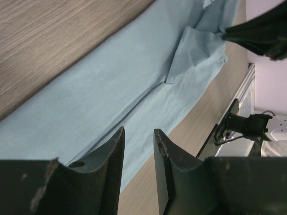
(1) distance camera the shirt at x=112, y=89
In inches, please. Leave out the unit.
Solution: 10.9
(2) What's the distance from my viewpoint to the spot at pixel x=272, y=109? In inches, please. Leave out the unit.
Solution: 35.2
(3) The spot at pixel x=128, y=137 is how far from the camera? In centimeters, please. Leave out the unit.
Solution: 32.3
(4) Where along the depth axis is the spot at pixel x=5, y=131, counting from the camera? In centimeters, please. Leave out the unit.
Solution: 18.9
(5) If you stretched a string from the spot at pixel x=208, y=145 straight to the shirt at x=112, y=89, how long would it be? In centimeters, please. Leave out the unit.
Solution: 45.3
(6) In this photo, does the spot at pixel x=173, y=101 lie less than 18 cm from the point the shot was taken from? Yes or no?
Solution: No.
